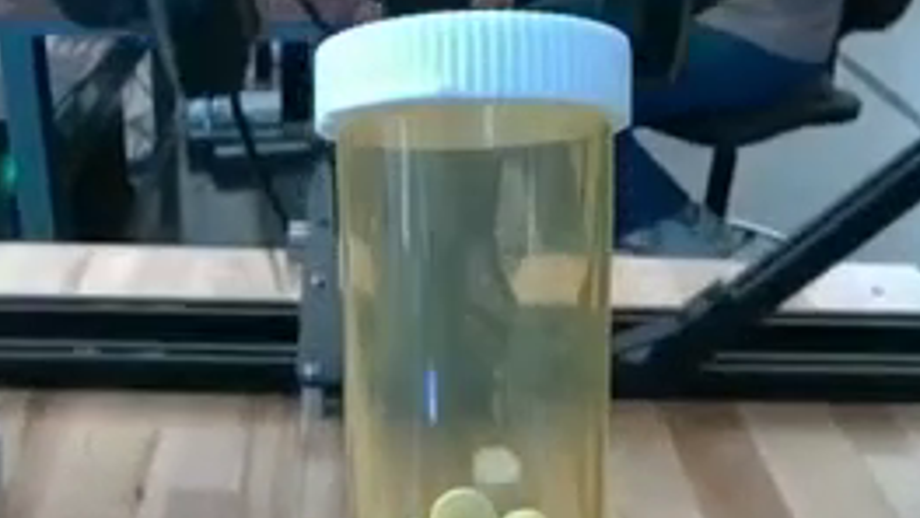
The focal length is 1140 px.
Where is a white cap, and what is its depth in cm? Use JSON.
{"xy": [547, 57], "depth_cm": 9.2}
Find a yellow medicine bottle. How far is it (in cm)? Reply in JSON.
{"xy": [470, 103], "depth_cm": 9.2}
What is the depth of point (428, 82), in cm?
9.2
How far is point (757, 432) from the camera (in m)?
0.600
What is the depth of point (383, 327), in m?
0.097
